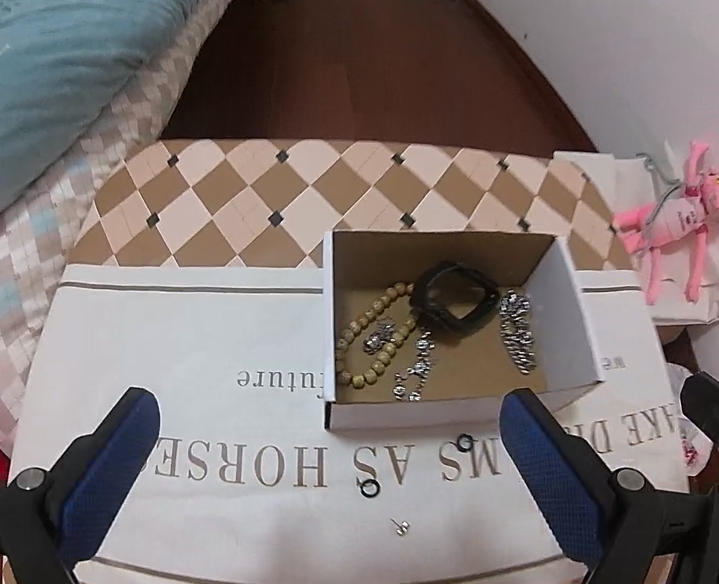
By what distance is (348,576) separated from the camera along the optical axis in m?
0.225

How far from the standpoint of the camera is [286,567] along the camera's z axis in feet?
0.736

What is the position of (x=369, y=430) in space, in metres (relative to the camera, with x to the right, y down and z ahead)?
(0.008, 0.097, 0.279)

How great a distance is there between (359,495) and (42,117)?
44.3 centimetres

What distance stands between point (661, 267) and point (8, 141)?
1.074 metres

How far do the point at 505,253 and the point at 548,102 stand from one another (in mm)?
1309

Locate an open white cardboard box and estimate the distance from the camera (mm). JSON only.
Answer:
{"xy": [575, 325], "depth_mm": 267}

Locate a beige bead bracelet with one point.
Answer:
[365,335]

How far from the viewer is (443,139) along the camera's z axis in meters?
1.144

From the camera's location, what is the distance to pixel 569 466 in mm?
77

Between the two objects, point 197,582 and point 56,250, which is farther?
point 56,250

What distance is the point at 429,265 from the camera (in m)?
0.314

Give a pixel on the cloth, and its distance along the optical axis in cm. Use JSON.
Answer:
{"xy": [189, 352], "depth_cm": 29.5}

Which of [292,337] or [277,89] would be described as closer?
[292,337]

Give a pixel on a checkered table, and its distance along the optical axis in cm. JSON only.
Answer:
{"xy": [297, 190], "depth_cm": 38.7}

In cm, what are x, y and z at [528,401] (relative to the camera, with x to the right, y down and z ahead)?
(4.6, 3.0, 10.3)

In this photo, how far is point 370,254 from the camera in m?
0.298

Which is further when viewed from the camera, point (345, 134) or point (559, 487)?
point (345, 134)

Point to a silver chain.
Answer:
(517, 335)

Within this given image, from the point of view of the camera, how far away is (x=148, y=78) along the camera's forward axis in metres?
0.486

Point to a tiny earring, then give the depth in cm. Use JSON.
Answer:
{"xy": [400, 526], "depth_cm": 24.5}

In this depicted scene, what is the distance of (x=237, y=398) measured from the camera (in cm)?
28.2

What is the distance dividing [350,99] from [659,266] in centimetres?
99.9
